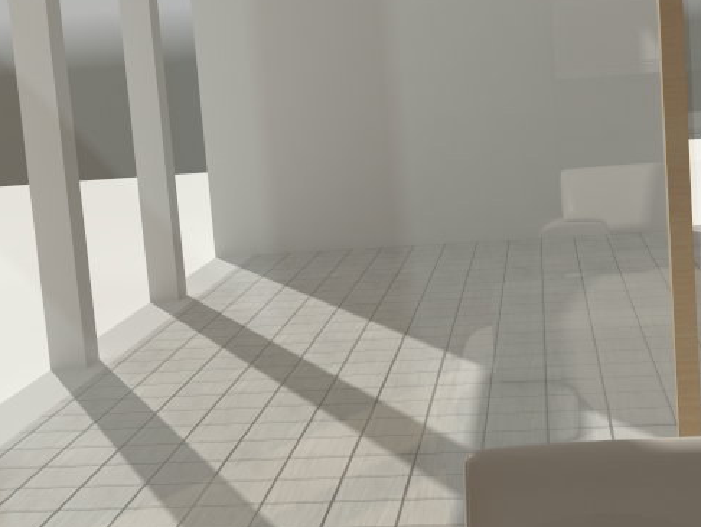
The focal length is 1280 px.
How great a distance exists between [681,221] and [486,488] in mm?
964

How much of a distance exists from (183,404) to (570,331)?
3.07ft

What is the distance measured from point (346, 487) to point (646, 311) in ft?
2.69

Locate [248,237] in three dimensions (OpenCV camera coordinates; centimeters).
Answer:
(-24, -6, 299)

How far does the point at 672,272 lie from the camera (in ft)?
9.31

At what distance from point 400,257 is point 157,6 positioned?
80 cm

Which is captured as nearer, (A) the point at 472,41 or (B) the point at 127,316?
(A) the point at 472,41

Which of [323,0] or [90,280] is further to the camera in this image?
[90,280]

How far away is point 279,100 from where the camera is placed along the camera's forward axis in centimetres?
293

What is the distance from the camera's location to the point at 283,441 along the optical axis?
10.1 ft

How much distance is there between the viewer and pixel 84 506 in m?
3.17

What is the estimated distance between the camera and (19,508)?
10.5ft

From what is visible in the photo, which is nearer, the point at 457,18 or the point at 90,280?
the point at 457,18

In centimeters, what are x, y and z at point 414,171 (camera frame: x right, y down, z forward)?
(15, -21, 291)

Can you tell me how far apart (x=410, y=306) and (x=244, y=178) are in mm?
487

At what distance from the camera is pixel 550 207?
2.88 metres

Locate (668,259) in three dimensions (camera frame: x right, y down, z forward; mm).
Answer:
(714, -10, 2863)

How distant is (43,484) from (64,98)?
3.11ft

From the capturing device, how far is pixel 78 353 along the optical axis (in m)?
3.10

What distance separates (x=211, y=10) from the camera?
9.56 ft

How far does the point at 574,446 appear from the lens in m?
2.16
